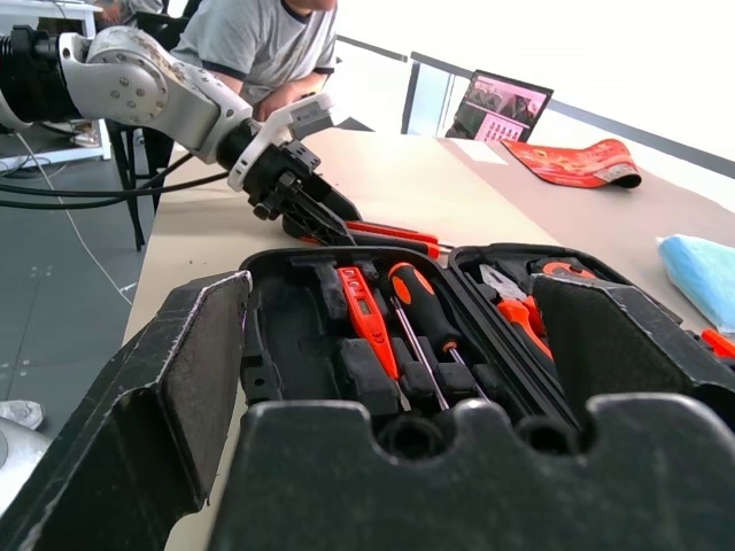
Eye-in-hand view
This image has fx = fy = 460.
* **pixel [659, 334] z-depth:** 6.4 cm
* **sensor-to-pixel [280, 272] distance:** 31.3 cm
* **distance between pixel [280, 272] and pixel [224, 280]:** 22.8 cm
* **which farther pixel [224, 280] or pixel [279, 85]:** Pixel [279, 85]
* **Distance (pixel [659, 334], pixel [508, 488]):** 3.8 cm
* **lens-to-pixel [254, 164] distance:** 34.7 cm
